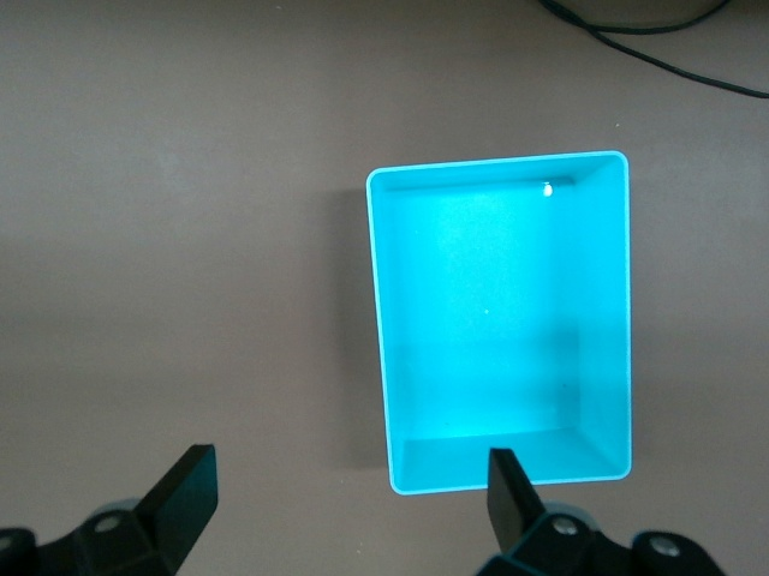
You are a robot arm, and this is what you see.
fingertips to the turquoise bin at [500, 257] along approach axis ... 37 cm
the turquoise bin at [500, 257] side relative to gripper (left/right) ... right
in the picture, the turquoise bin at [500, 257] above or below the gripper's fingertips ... above
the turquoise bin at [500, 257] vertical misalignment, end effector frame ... up by 5 cm
